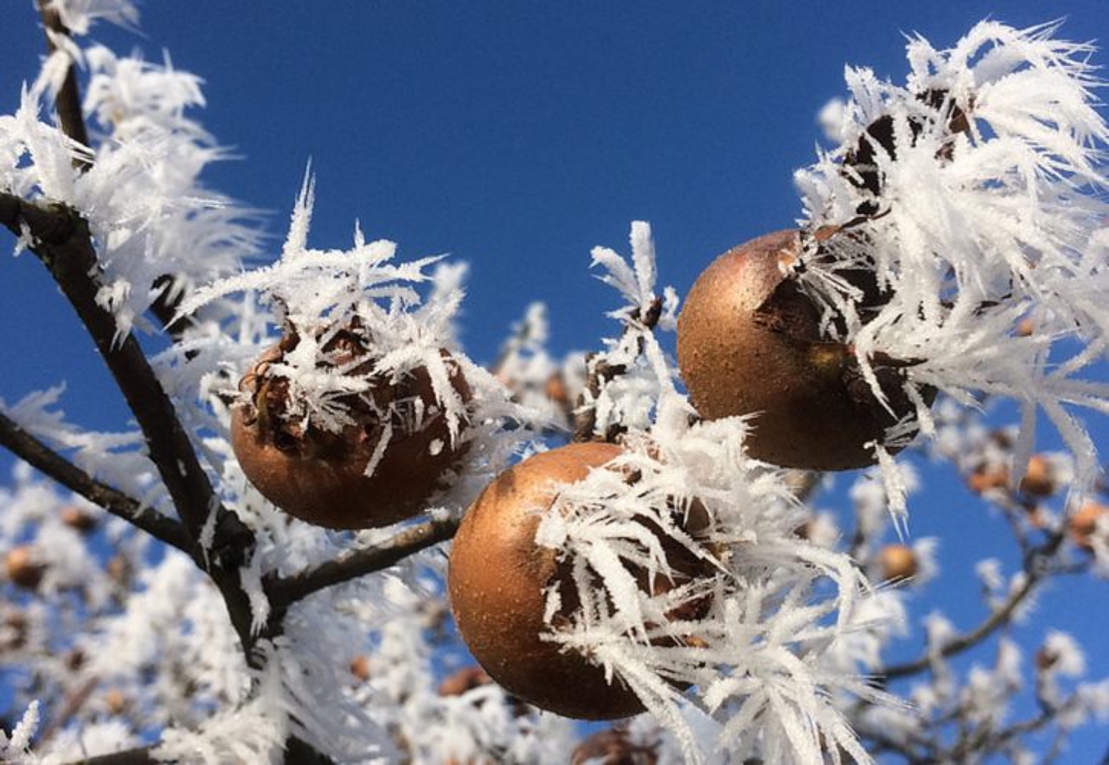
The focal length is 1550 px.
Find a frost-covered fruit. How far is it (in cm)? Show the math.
Location: (522, 586)
Endpoints: (513, 467), (559, 712)
Size in the image = √((559 − 513)² + (712 − 467)²) = 249 px
Real size ≈ 3.3 cm
Distance from the camera = focal length × real size / size in the image = 1550 × 3.3 / 249 = 20.5 cm
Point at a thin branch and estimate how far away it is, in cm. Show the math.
Location: (360, 562)
Endpoints: (269, 598), (458, 522)
Size in the image = √((458 − 269)² + (598 − 522)²) = 204 px
Real size ≈ 3.4 cm
Distance from the camera = focal length × real size / size in the image = 1550 × 3.4 / 204 = 25.8 cm
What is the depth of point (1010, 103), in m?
0.200
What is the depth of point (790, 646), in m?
0.197
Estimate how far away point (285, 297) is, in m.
0.216
